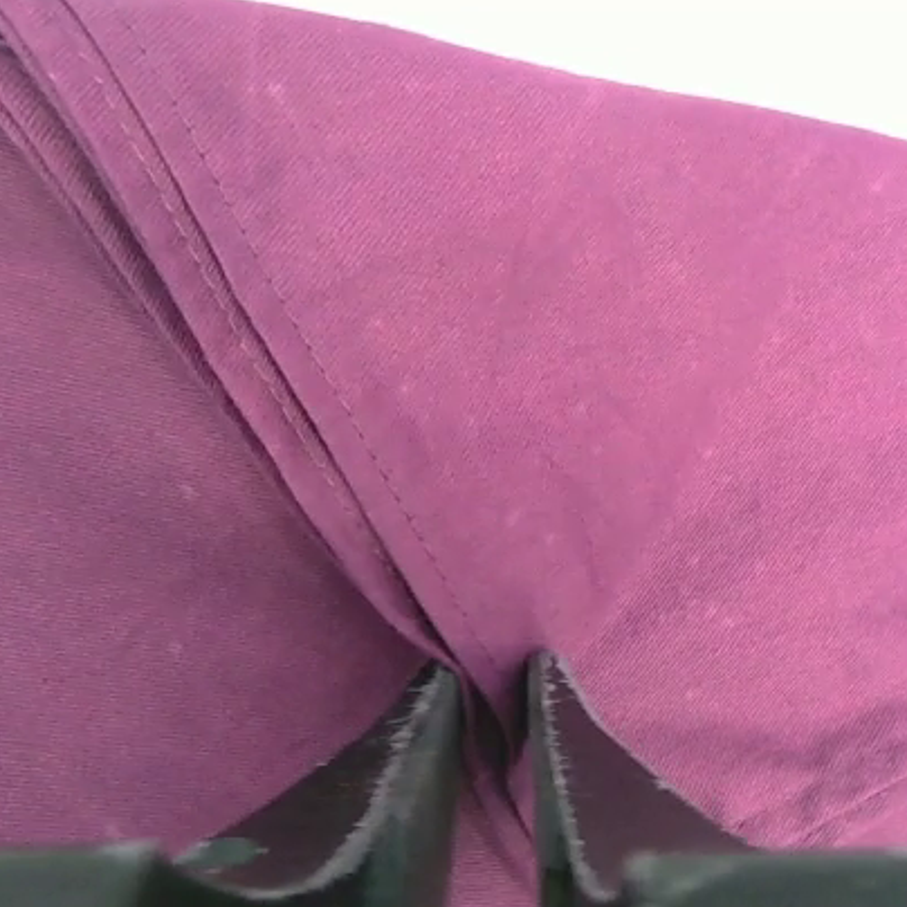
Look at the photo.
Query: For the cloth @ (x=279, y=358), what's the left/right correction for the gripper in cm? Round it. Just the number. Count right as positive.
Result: -3
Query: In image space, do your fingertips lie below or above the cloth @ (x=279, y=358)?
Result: below
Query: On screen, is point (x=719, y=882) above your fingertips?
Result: no
